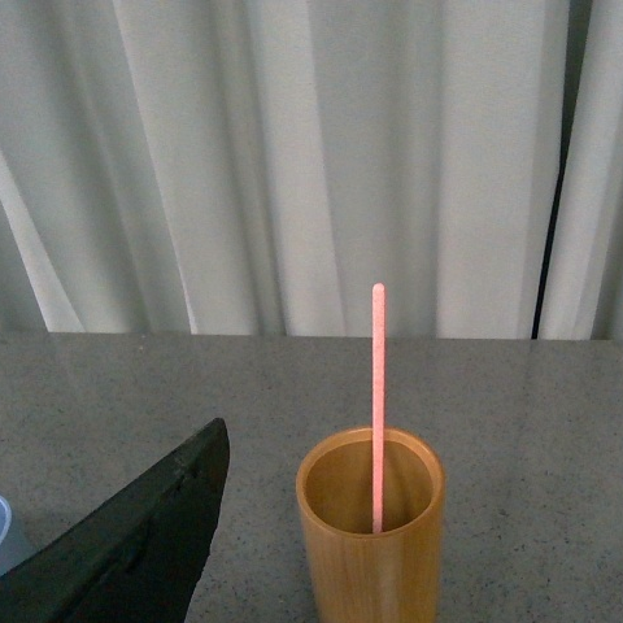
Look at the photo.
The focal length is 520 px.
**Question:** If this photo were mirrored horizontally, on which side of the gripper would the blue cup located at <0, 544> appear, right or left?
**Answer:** Right

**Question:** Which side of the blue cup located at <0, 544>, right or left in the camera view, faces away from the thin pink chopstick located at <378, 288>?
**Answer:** Left

